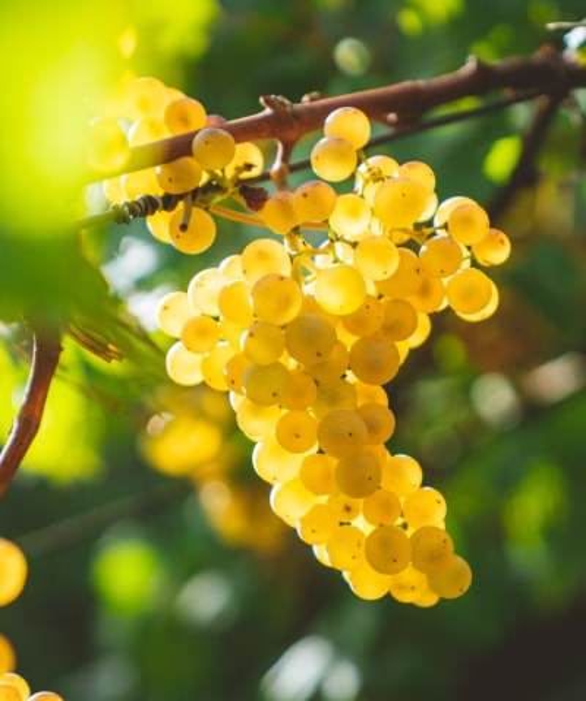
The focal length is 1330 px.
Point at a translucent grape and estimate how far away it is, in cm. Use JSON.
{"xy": [399, 202], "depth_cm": 37.6}
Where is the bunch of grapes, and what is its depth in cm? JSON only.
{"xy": [336, 349], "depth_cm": 37.5}
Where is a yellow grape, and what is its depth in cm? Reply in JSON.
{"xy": [374, 359], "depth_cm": 36.9}
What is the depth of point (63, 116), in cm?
23.0
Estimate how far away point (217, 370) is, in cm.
39.3
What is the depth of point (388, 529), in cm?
37.4
